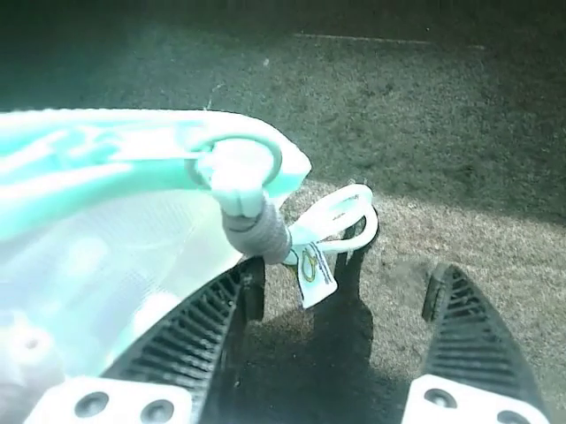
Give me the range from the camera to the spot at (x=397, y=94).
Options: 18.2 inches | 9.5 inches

9.5 inches

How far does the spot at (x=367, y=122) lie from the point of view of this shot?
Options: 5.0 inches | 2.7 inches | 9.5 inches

9.5 inches

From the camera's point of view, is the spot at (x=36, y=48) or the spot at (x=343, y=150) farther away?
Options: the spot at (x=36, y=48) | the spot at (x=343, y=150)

the spot at (x=36, y=48)

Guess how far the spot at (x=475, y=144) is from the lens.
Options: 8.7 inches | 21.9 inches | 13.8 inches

8.7 inches

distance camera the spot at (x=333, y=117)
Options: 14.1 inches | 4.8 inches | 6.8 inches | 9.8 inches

9.8 inches

